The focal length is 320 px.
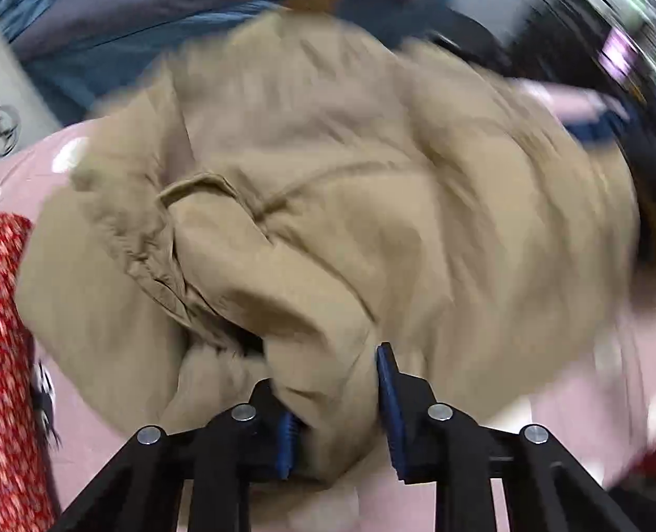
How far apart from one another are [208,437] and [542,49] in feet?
5.28

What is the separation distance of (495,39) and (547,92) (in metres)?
0.77

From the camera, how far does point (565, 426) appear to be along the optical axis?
0.28 metres

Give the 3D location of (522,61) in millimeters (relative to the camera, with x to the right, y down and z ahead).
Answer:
(890, -957, 1068)

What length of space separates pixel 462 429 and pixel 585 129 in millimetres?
686

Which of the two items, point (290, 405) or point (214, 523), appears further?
point (290, 405)

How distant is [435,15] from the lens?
69.9cm

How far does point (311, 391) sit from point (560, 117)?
711mm

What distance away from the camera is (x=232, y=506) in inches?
1.91

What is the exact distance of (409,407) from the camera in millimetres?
82

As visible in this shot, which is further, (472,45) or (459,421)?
(472,45)

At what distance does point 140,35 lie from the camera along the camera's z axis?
0.75 metres

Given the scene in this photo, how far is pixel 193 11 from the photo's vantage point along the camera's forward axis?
69.1cm

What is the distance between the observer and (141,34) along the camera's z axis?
2.442ft

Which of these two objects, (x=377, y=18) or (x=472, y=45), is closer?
(x=377, y=18)

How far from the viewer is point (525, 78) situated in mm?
1084

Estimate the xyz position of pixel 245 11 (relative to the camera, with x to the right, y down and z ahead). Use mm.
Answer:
(-257, -754, 714)
